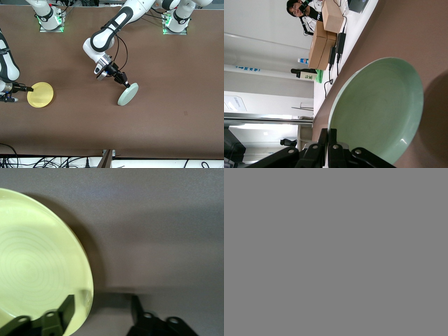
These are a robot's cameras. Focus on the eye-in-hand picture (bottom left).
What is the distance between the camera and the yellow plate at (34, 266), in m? approximately 0.157 m
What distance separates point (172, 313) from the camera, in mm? approximately 150 mm
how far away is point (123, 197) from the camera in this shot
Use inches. approximately 4.8 in
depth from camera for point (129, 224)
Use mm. approximately 128 mm
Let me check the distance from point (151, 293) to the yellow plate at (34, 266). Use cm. approximately 13.6 cm
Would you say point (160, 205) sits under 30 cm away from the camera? yes
